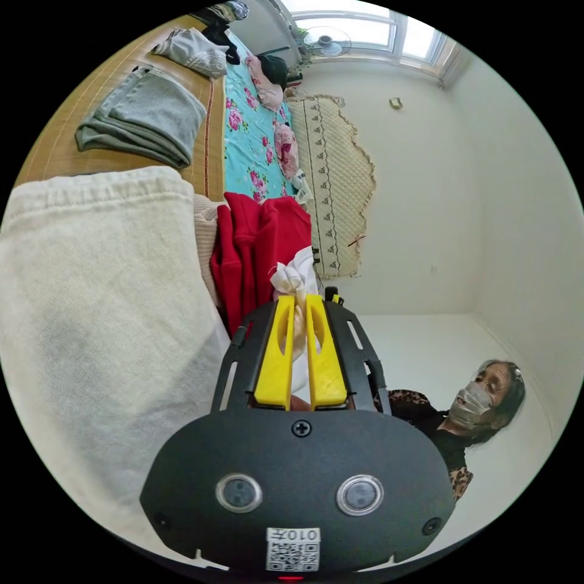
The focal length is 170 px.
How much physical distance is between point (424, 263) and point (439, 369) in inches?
37.16

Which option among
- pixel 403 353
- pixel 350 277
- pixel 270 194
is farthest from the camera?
pixel 350 277

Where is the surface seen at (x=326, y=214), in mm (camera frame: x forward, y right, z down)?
(1278, 274, -677)

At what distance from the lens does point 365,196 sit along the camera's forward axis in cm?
116.5

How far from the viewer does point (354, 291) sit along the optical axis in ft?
5.289

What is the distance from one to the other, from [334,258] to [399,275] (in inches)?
25.60

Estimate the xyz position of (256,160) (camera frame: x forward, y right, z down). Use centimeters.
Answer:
(62.8, -17.1, -63.7)

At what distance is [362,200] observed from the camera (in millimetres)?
1186

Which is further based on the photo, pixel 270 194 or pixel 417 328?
pixel 417 328

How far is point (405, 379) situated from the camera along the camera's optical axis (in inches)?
35.27

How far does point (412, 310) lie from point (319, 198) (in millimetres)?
1423

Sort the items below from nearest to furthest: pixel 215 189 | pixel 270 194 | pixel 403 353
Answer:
pixel 215 189, pixel 270 194, pixel 403 353

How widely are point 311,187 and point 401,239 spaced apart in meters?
0.893

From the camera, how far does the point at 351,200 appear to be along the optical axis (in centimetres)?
119.7

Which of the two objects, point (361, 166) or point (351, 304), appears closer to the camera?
point (361, 166)

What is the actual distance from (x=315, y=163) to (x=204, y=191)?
112.0 centimetres

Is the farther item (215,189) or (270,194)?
(270,194)

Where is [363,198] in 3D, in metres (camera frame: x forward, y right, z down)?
(1.173, 0.568, -0.804)

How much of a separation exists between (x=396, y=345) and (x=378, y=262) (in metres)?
0.748

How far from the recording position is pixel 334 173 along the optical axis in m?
1.111

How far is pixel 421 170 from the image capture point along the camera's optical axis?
0.932 m

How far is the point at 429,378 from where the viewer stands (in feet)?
2.777

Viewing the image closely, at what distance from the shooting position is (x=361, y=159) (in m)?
1.021
